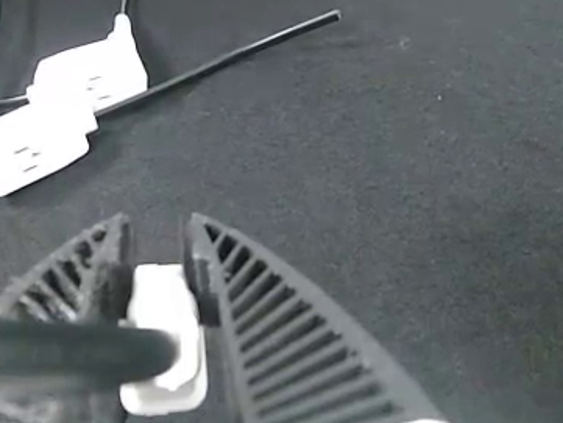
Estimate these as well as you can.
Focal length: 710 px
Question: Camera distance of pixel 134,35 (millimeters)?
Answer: 362 mm

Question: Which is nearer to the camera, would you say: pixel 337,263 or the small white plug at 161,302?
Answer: the small white plug at 161,302

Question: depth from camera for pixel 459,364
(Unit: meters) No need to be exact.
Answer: 0.24 m

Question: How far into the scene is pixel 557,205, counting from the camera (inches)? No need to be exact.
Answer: 10 in

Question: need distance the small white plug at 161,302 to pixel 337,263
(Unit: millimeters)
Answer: 152 mm

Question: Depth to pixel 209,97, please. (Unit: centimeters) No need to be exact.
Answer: 33 cm

